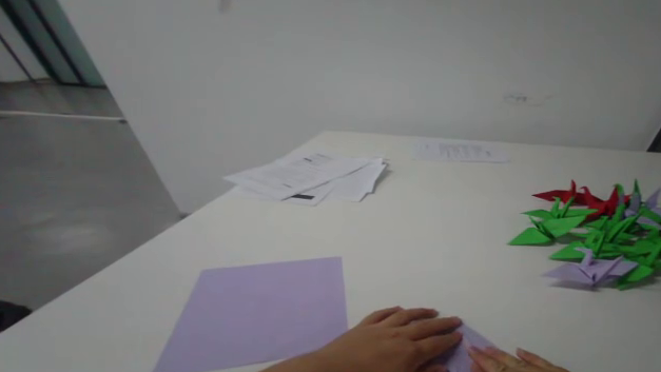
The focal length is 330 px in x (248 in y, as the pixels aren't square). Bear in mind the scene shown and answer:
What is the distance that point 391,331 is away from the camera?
1.084ft

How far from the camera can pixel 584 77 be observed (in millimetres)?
955

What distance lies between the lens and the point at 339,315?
41.4 centimetres

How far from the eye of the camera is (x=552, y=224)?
49.2 cm

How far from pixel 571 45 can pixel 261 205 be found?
1.13 meters

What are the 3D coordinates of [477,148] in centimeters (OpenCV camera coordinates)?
(44.3, -15.3, 94.9)

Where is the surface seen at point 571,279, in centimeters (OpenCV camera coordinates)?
(34.0, 17.6, 39.6)

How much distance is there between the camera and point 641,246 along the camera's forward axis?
412mm

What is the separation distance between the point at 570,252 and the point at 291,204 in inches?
20.47

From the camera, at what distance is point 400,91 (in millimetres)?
1153

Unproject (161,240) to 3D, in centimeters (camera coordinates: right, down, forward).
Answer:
(-25.6, 11.9, 61.3)

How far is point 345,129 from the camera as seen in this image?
1207mm

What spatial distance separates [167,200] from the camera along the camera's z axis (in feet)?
5.46

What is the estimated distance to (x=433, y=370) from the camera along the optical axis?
30.1 cm
